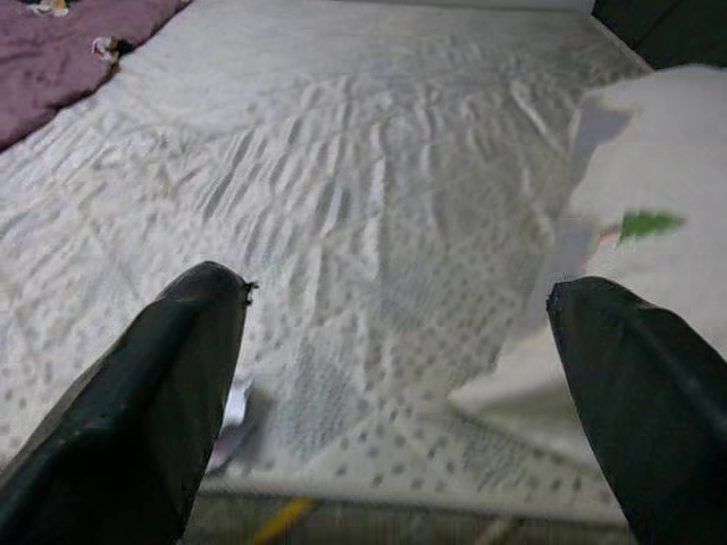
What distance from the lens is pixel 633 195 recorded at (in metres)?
0.402

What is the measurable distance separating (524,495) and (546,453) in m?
0.041

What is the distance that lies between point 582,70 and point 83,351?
1.049m

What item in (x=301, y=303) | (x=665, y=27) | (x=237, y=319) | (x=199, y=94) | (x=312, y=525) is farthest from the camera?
(x=665, y=27)

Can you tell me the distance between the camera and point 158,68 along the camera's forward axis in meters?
0.897

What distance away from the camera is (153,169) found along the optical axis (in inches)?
25.16

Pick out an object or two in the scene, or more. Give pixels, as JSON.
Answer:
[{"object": "paper", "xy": [233, 414]}]

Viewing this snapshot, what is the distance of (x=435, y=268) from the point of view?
0.514 m

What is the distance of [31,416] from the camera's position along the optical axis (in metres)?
0.370

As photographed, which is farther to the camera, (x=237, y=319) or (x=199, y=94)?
(x=199, y=94)

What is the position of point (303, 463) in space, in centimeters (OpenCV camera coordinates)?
(-4.4, 14.8, 35.0)

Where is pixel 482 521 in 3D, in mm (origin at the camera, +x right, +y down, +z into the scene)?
(88, 184, 333)

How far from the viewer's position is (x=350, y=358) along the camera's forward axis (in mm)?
420

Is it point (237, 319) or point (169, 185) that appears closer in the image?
point (237, 319)

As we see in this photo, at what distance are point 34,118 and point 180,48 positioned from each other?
37.8 cm

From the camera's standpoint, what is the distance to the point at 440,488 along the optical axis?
0.341m

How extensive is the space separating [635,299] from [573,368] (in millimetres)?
20

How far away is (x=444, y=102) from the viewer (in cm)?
83.9
